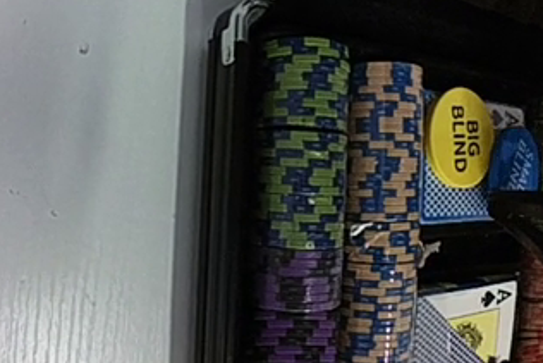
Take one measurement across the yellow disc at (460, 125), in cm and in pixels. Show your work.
Actual size ≈ 4.9 cm
Edge pixels: (460, 88), (460, 188)
Size in pixels = 188 − 88 = 100 px
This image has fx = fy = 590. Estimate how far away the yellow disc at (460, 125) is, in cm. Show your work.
Distance = focal length × actual size / size in pixels = 590 × 4.9 / 100 = 28.9 cm
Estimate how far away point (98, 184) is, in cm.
22.5
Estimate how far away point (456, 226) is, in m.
0.29
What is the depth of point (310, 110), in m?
0.22
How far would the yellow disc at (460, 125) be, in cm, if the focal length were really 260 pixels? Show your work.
Distance = focal length × actual size / size in pixels = 260 × 4.9 / 100 = 12.7 cm
